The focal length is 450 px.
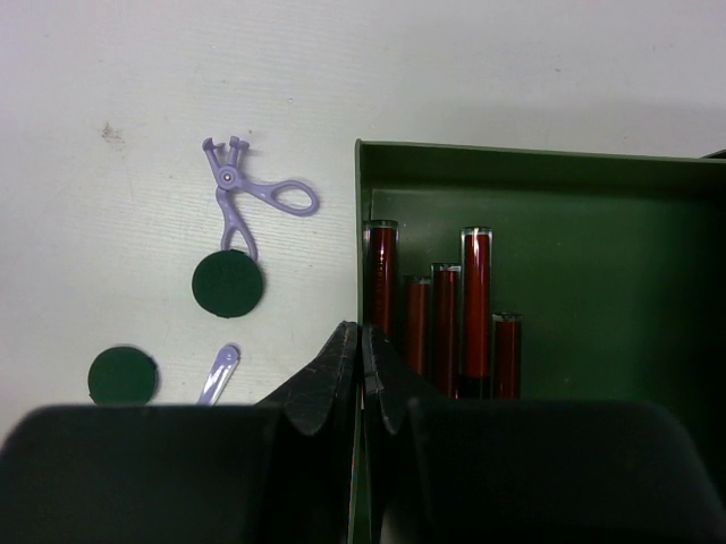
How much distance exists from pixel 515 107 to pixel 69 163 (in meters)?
0.347

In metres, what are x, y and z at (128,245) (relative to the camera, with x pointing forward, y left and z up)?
(0.342, 0.177, 0.019)

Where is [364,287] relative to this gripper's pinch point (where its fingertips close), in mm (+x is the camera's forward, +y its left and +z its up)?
(43, -2, 13)

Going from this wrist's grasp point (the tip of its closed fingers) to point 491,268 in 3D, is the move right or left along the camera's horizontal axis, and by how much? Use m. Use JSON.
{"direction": "right", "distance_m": 0.061}

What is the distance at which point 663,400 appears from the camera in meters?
0.204

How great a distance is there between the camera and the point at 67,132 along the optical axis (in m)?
0.338

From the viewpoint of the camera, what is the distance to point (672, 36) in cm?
34.8

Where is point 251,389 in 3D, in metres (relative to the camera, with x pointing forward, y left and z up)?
(0.347, 0.084, -0.093)

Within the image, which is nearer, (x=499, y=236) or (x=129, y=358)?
(x=499, y=236)

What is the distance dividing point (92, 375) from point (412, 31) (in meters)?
0.363

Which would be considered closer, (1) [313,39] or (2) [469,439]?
(2) [469,439]

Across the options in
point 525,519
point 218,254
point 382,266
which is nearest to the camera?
point 525,519

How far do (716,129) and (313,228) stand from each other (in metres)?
0.328

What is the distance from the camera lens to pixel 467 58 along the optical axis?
1.131ft

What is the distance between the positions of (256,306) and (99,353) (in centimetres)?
12.7

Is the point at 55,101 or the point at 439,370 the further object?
the point at 55,101

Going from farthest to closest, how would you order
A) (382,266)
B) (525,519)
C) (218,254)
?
(218,254)
(382,266)
(525,519)

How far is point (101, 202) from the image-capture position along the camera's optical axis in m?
0.340

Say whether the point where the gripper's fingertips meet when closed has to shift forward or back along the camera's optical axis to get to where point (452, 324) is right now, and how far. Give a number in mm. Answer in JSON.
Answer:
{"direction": "forward", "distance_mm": 47}

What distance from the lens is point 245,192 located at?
1.127ft

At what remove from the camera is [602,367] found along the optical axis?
20.7 cm

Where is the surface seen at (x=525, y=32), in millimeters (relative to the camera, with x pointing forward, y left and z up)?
(345, -130, 186)

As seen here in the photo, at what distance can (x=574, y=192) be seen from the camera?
0.651 feet

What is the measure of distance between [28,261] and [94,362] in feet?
0.304

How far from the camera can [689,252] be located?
20.0 cm

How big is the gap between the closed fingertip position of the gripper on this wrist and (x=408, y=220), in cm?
7.3

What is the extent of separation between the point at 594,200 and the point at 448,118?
0.173 m
